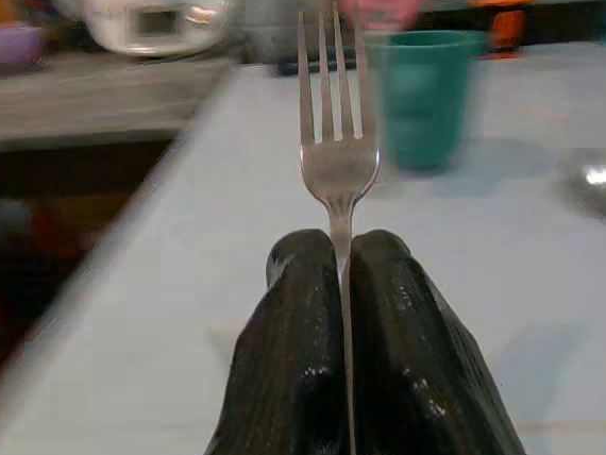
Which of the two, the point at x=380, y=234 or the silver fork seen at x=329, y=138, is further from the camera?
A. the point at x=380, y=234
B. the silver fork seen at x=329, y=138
B.

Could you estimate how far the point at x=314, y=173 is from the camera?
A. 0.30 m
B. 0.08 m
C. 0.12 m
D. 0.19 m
C.

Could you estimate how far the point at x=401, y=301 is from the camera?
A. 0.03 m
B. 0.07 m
B.

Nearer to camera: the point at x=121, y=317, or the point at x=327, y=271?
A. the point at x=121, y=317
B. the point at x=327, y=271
B.

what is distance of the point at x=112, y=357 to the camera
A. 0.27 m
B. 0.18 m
B.

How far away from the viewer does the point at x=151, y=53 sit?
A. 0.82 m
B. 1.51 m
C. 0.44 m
A.

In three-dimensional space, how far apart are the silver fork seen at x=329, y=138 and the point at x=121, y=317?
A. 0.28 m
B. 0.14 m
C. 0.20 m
B.

